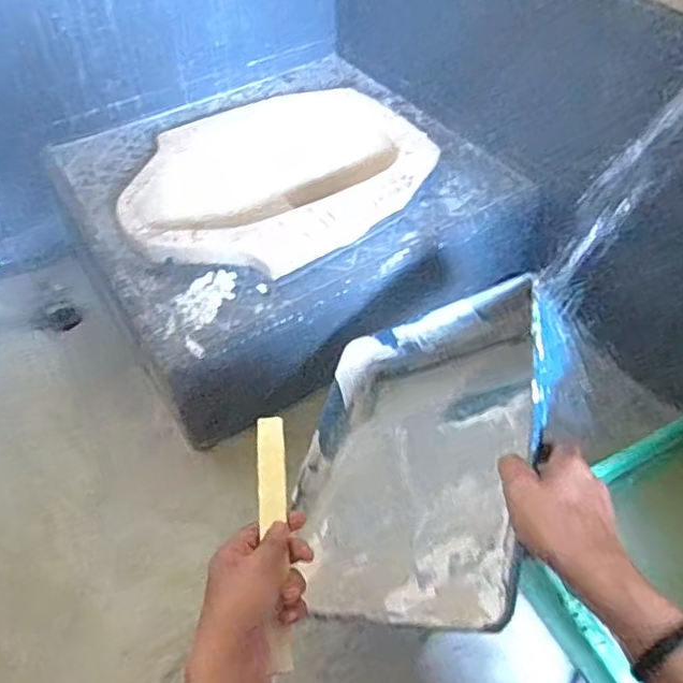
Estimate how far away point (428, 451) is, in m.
0.60
